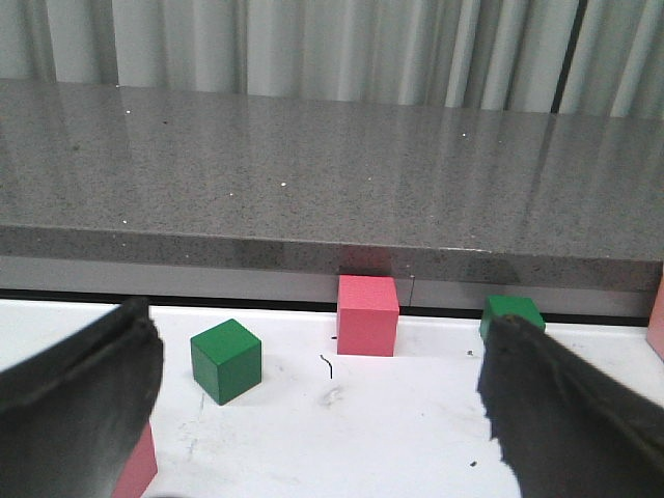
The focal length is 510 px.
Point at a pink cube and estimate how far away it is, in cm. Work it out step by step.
Position in the image: (367, 306)
Endpoints: (366, 355), (369, 277)
Apparent size = sqrt((369 - 366)^2 + (355 - 277)^2) = 78 px
Physical size ≈ 8.1 cm
Distance from the camera = focal length * physical size / apparent size = 510 * 8.1 / 78 = 53.0 cm
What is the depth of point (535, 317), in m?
0.528
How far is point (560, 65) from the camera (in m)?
1.094
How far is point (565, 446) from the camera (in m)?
0.081
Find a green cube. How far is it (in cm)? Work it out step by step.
Position in the image: (226, 353)
Endpoints: (194, 378), (260, 340)
Apparent size = sqrt((260 - 194)^2 + (378 - 340)^2) = 76 px
Physical size ≈ 7.3 cm
Distance from the camera = focal length * physical size / apparent size = 510 * 7.3 / 76 = 49.0 cm
